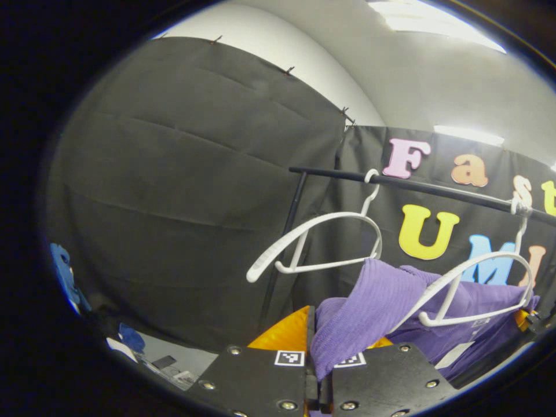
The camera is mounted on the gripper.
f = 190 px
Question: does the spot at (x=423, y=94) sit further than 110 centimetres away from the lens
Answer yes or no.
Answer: yes

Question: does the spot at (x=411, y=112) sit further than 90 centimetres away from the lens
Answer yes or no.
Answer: yes

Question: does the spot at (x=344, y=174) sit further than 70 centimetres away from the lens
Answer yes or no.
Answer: no

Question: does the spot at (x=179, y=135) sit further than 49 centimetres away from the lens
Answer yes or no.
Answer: yes

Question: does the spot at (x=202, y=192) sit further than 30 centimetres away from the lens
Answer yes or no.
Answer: yes

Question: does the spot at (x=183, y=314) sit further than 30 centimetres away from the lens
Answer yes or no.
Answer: yes

